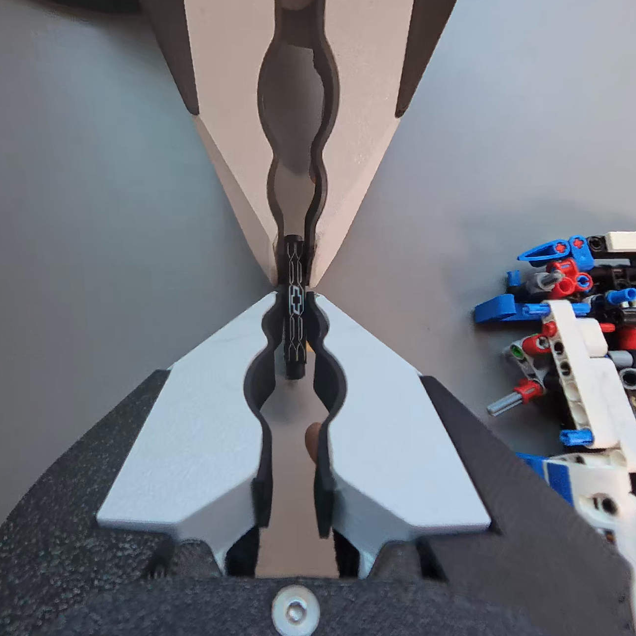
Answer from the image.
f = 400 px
between the surface at (x=311, y=393) and the surface at (x=353, y=362) which is further from camera
a. the surface at (x=353, y=362)
b. the surface at (x=311, y=393)
b
Does the camera see the surface at (x=172, y=339) at a greater distance than the surface at (x=238, y=466)?
a. Yes
b. No
a
In the actual world, the surface at (x=172, y=339) is how far from the surface at (x=353, y=362)?
a. 5.2 cm
b. 10.0 cm
b
With the surface at (x=218, y=606) as zero, what's the depth of the surface at (x=392, y=101)?
a. 7.8 cm
b. 4.2 cm
a
Between the surface at (x=311, y=393) and the surface at (x=218, y=606), how far is it?
a. 12.2 cm
b. 5.9 cm
a
From this vantage point, how far off is the surface at (x=15, y=406)?
a. 1.8 cm
b. 15.5 cm
c. 3.7 cm
d. 7.6 cm
b
Could you work out the distance between the surface at (x=15, y=406) and the surface at (x=238, y=466)?
a. 1.6 cm
b. 3.3 cm
c. 6.8 cm
d. 13.9 cm
d
